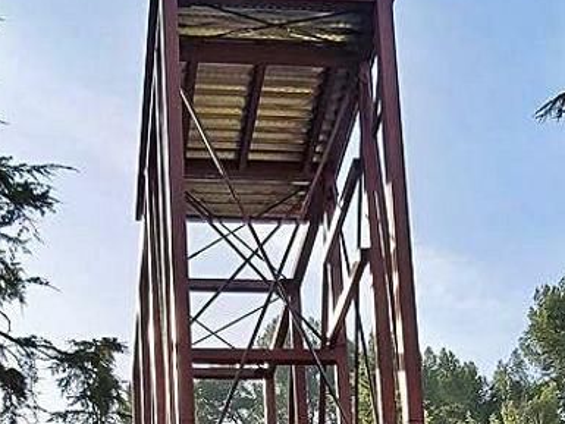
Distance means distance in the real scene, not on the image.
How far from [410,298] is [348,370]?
203 cm

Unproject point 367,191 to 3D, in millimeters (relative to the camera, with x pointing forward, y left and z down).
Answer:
(6865, -448, -108)

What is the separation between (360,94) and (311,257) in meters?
2.06

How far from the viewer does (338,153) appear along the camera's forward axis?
320 inches

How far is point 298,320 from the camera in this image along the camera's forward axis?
7683 millimetres

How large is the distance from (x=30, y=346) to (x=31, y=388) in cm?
36

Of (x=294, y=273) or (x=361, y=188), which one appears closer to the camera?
(x=361, y=188)

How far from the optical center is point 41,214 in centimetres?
1129

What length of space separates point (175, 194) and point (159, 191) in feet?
2.49

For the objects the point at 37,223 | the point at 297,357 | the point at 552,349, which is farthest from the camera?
the point at 552,349

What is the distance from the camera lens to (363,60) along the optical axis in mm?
7035

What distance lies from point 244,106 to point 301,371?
200cm

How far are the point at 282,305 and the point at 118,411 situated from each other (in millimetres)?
3150

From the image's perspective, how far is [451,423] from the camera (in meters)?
35.8

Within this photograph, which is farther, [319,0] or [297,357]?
[297,357]

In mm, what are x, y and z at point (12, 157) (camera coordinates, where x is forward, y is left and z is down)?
(11218, 2314, -466)

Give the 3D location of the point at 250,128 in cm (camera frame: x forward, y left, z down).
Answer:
(813, 20, -52)

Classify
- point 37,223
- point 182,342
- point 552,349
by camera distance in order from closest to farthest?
point 182,342, point 37,223, point 552,349

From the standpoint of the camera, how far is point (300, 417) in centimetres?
905

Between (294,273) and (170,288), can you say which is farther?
(294,273)

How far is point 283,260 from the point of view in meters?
8.72

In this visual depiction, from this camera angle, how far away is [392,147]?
6530 mm

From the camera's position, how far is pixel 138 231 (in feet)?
31.2
